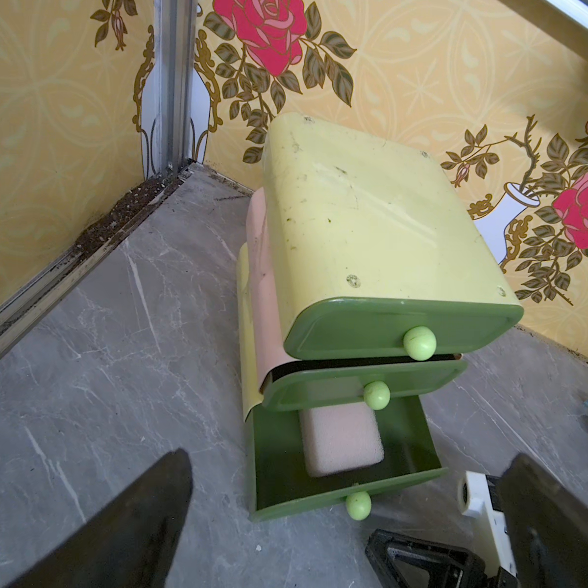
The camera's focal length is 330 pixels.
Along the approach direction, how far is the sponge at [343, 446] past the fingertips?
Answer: approx. 0.149 metres
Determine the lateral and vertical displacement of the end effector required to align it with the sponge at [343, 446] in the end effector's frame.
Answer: right: 0.003 metres / down: 0.178 metres
